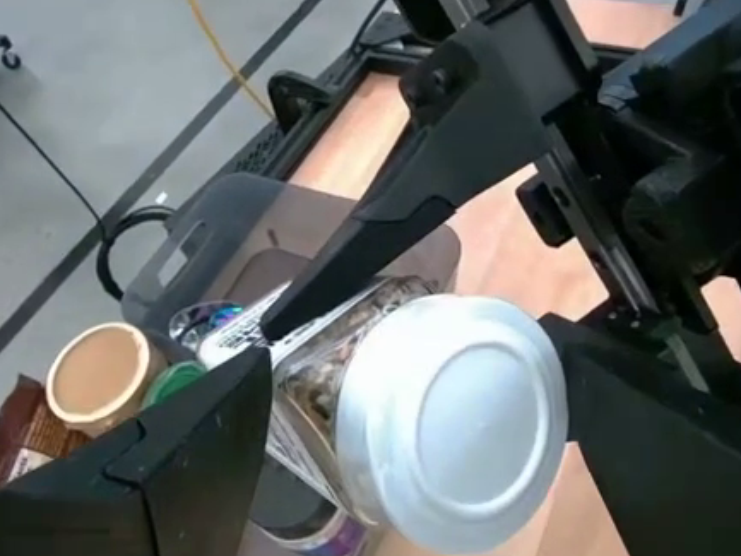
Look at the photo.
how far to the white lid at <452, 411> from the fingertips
~1.5 centimeters
